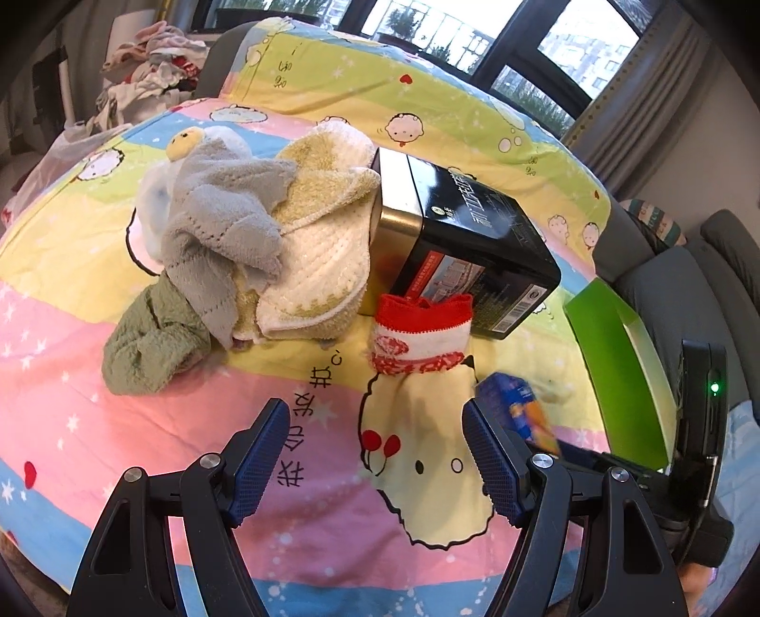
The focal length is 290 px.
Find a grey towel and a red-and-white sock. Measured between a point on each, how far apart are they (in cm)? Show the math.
Grey towel: pixel (225, 196), depth ≈ 12.0 cm
Red-and-white sock: pixel (415, 335), depth ≈ 17.6 cm
Gap across the image ≈ 12.0 cm
Depth gap = 17.6 - 12.0 = 5.6 cm
Total distance = √(gap across the image² + depth gap²) = √(12.0² + 5.6²) = 13.2 cm
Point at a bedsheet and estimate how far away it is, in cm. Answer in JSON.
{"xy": [326, 547], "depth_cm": 11.3}
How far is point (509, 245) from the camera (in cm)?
17.7
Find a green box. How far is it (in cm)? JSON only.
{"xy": [608, 360], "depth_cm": 27.7}
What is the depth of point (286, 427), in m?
0.109
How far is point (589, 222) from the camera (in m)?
0.590
